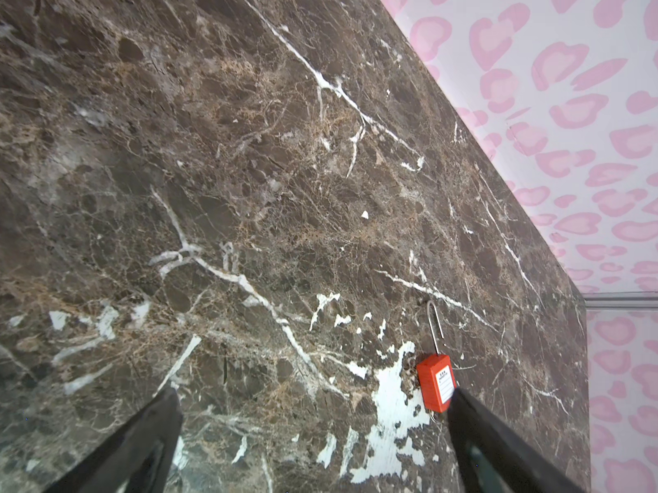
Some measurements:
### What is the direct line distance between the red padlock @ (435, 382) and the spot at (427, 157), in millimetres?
277 mm

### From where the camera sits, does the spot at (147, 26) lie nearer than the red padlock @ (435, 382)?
yes

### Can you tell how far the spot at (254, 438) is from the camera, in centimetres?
20.2 cm

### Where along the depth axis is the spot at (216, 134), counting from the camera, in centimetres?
21.8 cm

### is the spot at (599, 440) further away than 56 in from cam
no

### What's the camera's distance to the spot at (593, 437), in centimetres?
68.3 cm

